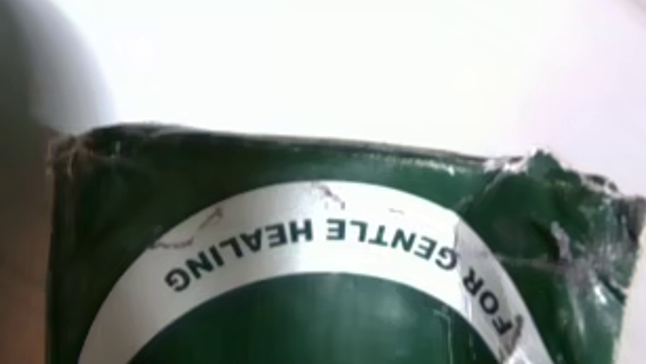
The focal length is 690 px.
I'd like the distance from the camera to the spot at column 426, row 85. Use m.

About 0.473 m

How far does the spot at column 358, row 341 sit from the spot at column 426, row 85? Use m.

About 0.412 m

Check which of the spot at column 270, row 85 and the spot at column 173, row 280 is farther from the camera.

The spot at column 270, row 85

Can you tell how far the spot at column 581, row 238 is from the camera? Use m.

About 0.078 m

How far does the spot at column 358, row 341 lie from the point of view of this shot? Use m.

About 0.075 m

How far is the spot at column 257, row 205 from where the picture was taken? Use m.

About 0.077 m

